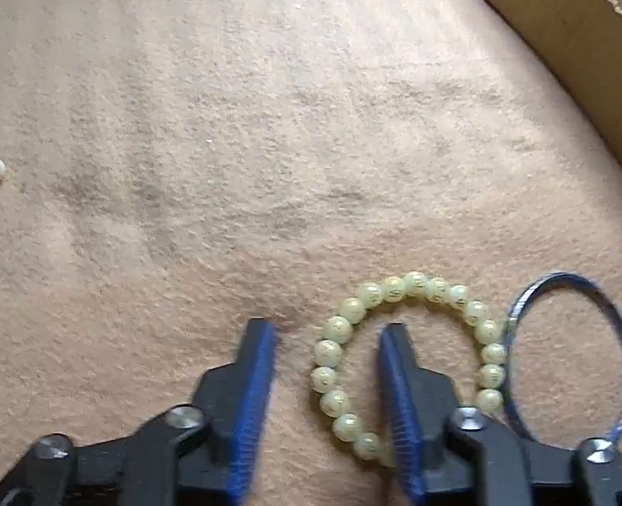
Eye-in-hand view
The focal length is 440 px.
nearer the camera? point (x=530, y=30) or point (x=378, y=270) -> Point (x=378, y=270).
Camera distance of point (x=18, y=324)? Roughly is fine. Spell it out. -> Eleven centimetres.
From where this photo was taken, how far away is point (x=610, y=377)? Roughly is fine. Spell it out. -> Fourteen centimetres.
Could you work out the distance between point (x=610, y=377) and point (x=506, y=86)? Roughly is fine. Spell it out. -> Fourteen centimetres.
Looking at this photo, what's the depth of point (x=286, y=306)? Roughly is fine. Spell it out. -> Thirteen centimetres.
